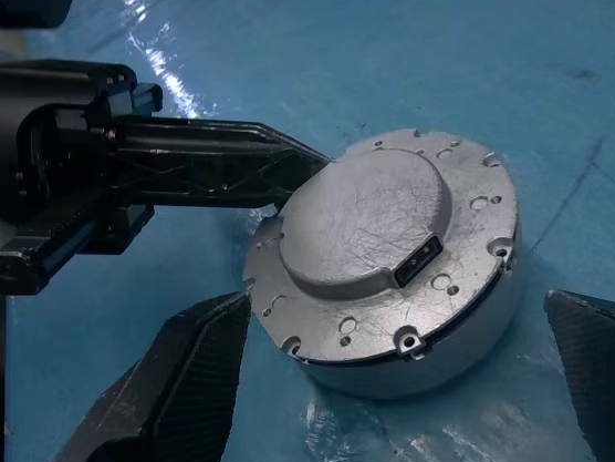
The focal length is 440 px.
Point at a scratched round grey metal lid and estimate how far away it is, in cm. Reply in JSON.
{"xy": [394, 238], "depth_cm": 11.9}
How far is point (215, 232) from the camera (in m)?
0.23
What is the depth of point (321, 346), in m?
0.12
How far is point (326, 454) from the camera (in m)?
0.14
